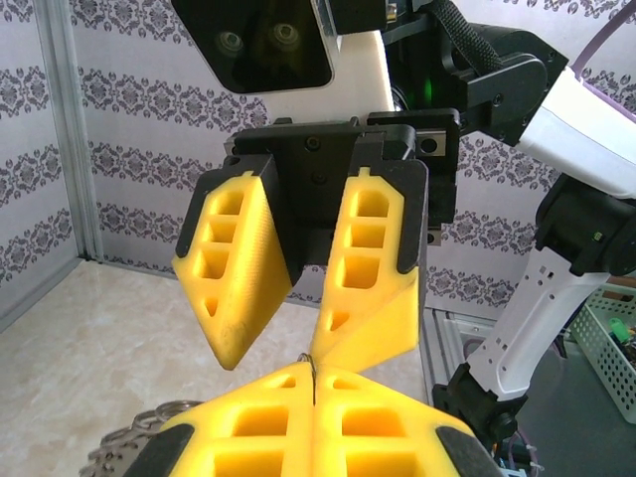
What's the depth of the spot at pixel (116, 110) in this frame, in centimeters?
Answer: Approximately 72 cm.
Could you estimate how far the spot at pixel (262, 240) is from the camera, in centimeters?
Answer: Maybe 14 cm.
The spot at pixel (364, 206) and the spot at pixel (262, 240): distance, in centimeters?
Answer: I'd say 4 cm.
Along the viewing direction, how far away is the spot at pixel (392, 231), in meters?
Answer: Looks like 0.12 m.
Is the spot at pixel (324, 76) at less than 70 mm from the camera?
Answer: no
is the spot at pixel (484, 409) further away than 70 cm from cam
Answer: no
